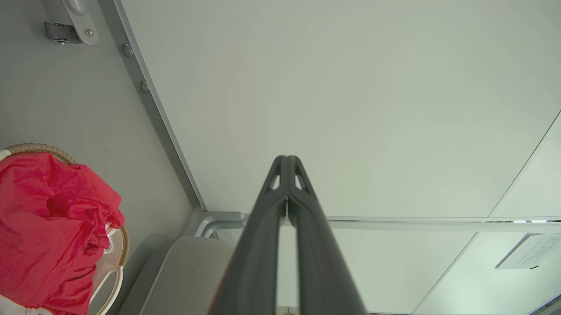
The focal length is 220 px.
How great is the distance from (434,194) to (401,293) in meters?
0.88

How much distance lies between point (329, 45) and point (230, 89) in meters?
0.28

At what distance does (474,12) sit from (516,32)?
0.379 ft

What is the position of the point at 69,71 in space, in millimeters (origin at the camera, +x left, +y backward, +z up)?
(465, -440, 172)

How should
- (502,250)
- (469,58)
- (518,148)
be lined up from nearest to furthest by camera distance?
1. (469,58)
2. (518,148)
3. (502,250)

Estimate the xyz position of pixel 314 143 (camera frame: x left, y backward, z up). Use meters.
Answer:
(-0.099, -0.671, 0.022)

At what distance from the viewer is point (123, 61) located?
0.58m

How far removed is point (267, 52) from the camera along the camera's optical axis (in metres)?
0.52

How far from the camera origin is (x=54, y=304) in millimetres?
292

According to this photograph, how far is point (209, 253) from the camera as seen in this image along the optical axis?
0.61 metres

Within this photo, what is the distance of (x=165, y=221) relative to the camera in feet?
2.49

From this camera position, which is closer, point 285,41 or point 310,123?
point 285,41

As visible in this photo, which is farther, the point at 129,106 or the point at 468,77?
the point at 129,106

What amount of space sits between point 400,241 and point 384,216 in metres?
0.20

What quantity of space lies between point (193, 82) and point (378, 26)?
47.8 cm

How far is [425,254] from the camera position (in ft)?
3.22

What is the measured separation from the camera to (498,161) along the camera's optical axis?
0.64 metres

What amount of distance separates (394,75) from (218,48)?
43.8cm

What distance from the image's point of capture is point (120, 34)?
56.7 centimetres

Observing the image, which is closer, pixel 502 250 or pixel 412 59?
pixel 412 59

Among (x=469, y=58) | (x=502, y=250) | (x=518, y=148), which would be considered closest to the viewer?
(x=469, y=58)

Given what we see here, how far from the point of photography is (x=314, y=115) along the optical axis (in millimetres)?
614

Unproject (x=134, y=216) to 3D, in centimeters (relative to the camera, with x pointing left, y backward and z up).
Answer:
(44.0, -62.1, -19.7)
